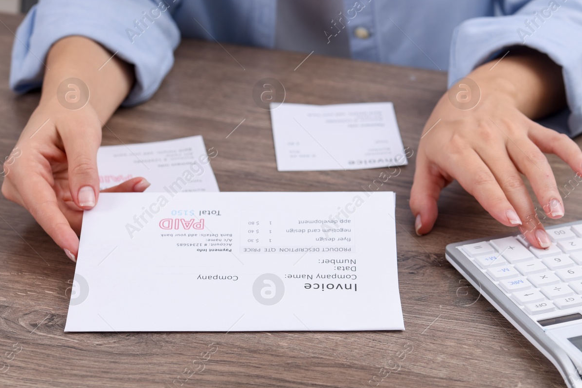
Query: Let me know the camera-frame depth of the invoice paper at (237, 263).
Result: 567mm
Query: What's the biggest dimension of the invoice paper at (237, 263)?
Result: 207mm
